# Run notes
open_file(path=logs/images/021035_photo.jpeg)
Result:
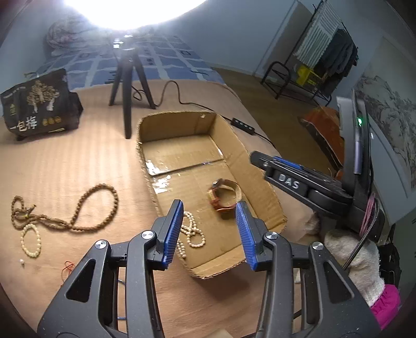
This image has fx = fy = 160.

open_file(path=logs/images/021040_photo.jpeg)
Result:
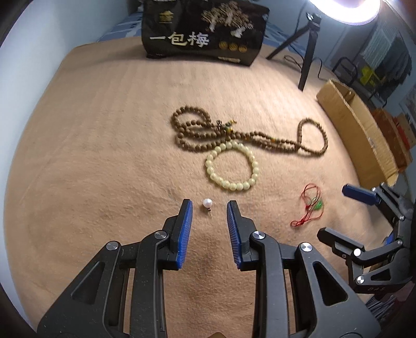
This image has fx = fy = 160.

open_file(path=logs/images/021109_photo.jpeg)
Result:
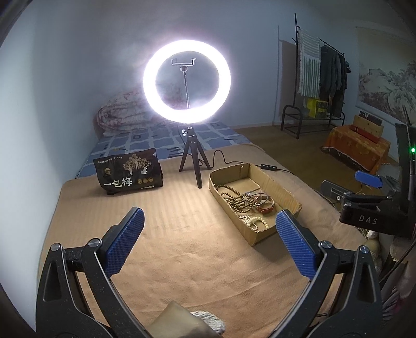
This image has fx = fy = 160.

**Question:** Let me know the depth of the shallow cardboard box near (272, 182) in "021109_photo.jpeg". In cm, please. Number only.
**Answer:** 47.0

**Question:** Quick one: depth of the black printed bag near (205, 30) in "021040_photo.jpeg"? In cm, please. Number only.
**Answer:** 22.1

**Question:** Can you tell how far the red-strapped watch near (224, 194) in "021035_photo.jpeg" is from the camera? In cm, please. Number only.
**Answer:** 28.1

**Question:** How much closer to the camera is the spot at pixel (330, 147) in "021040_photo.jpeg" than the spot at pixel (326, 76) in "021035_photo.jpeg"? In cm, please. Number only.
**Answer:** 129.7

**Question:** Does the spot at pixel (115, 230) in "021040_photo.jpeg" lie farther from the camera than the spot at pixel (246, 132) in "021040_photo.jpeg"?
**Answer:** no

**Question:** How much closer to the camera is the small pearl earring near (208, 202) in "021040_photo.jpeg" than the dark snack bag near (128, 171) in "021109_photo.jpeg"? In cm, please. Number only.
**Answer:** 34.7

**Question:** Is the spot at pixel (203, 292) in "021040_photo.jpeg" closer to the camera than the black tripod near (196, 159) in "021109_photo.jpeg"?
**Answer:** yes

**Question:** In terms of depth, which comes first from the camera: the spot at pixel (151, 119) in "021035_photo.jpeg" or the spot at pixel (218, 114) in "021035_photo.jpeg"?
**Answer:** spot at pixel (151, 119) in "021035_photo.jpeg"

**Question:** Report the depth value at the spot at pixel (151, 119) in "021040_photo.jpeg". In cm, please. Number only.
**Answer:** 18.6

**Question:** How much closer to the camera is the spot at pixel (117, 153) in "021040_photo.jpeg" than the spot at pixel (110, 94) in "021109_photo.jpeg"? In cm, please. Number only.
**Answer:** 110.9

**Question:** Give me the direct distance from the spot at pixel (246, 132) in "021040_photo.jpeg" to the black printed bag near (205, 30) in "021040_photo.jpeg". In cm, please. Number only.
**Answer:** 21.3

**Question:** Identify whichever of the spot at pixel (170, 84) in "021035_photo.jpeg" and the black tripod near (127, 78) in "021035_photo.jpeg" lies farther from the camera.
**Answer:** spot at pixel (170, 84) in "021035_photo.jpeg"

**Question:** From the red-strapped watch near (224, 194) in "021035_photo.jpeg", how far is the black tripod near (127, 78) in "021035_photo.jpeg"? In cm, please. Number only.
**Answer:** 28.0

